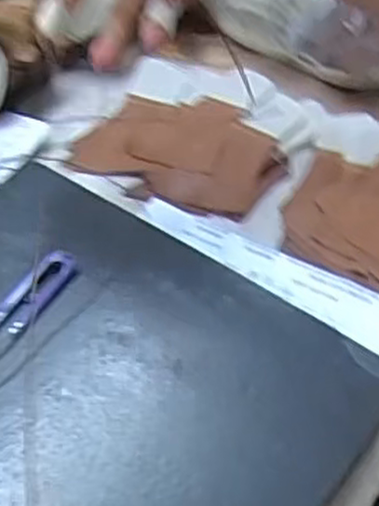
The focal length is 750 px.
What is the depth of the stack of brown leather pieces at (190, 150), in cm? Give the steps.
Endpoints: (105, 120), (274, 182)
Real span ≈ 14.4 cm
Span in the image = sqrt((274 - 105)^2 + (182 - 120)^2) = 180 px
Depth = focal length * real span / span in the image = 750 * 14.4 / 180 = 60.0 cm
